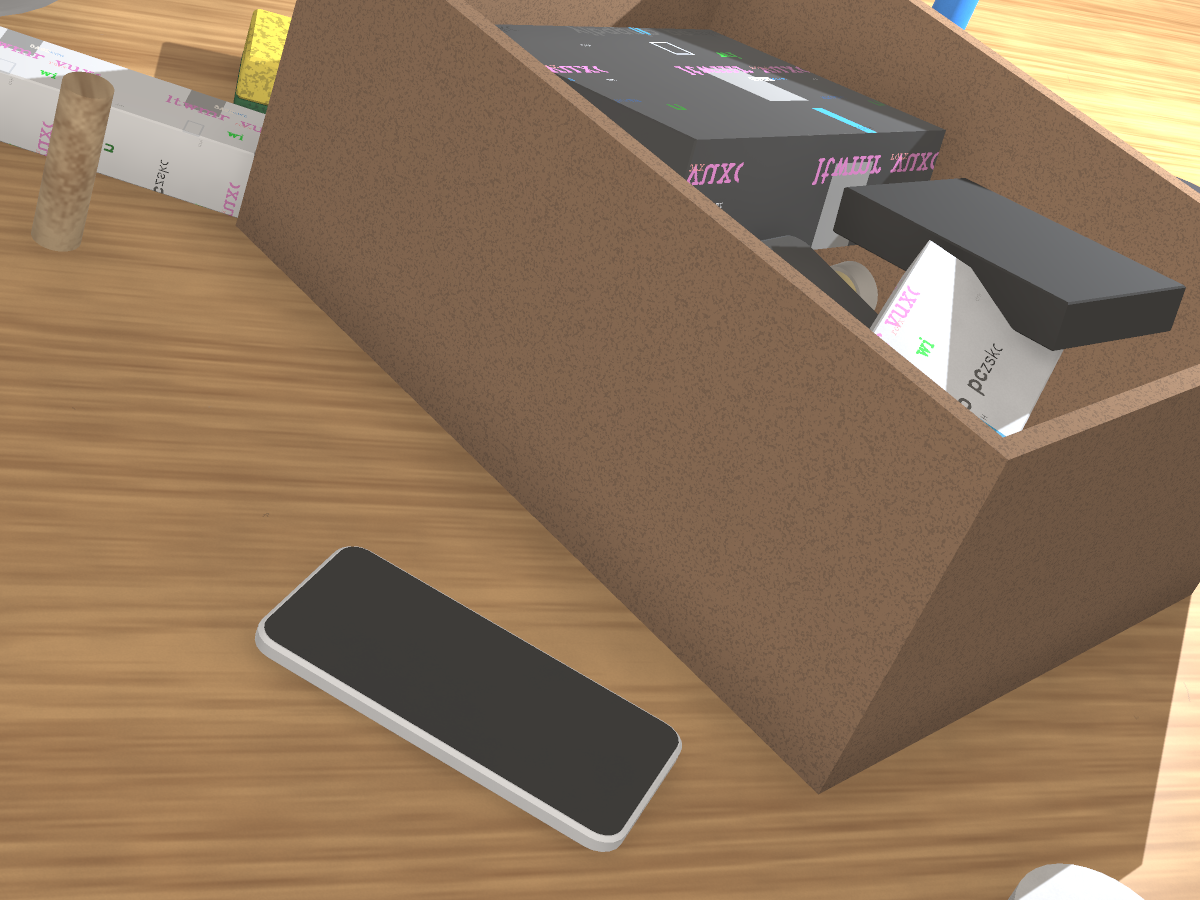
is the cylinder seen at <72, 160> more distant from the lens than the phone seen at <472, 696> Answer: yes
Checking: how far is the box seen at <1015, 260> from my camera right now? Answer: 87.5 cm
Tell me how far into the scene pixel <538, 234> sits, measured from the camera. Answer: 82.9 cm
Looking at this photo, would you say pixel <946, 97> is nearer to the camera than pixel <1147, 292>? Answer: no
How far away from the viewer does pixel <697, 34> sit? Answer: 106.8 cm
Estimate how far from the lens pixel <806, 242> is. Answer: 95.4 cm
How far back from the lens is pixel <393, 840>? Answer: 69.5 cm
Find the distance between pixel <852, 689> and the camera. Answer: 76.4 cm
